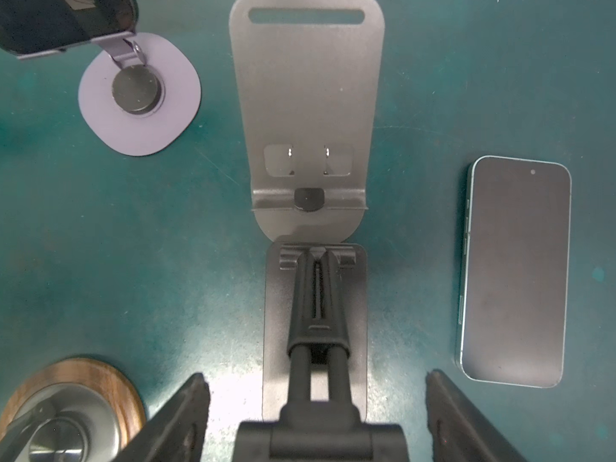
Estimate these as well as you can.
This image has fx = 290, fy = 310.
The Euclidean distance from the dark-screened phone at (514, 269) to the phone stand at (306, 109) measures 186mm.
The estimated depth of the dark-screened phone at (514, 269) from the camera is 208mm.
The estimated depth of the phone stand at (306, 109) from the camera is 127mm.
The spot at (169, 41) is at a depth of 216mm.
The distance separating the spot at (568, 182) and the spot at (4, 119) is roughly 420mm.
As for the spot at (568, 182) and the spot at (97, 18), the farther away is the spot at (568, 182).
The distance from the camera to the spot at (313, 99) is 124mm.
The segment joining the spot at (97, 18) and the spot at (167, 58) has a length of 74mm.
